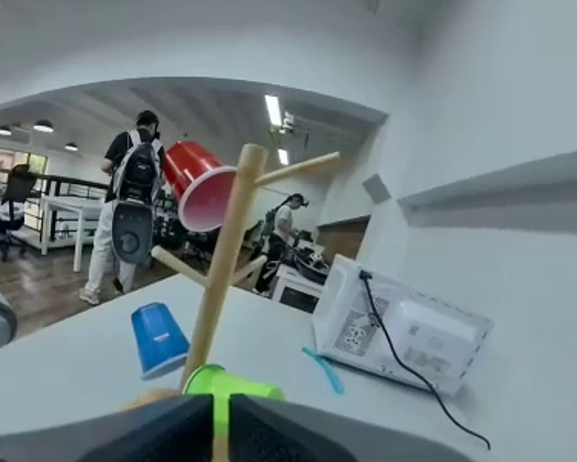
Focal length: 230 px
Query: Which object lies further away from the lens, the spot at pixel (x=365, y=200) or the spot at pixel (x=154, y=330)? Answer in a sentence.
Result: The spot at pixel (x=365, y=200) is the farther one.
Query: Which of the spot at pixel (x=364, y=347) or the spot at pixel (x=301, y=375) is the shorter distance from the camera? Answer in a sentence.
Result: The spot at pixel (x=301, y=375) sits closer.
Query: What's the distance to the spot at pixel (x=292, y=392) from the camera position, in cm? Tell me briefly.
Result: Roughly 38.0 centimeters.
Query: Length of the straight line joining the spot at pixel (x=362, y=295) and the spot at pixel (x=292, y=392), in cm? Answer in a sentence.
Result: They're about 26.5 centimeters apart.
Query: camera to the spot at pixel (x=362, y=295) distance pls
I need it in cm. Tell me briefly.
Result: Estimated at 52.6 centimeters.
